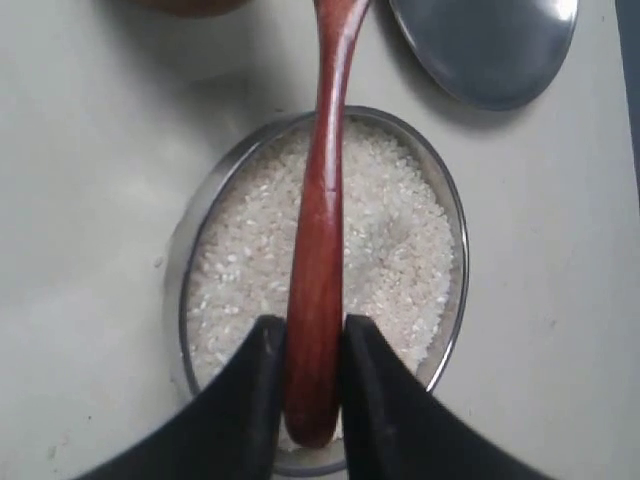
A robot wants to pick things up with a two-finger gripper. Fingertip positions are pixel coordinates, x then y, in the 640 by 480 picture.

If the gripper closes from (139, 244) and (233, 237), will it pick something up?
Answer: Yes

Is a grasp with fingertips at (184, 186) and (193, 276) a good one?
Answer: No

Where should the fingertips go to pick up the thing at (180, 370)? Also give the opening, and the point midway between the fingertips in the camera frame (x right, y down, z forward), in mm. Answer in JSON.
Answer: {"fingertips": [[155, 205], [229, 238]], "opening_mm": 26, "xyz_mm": [-39, 1, 155]}

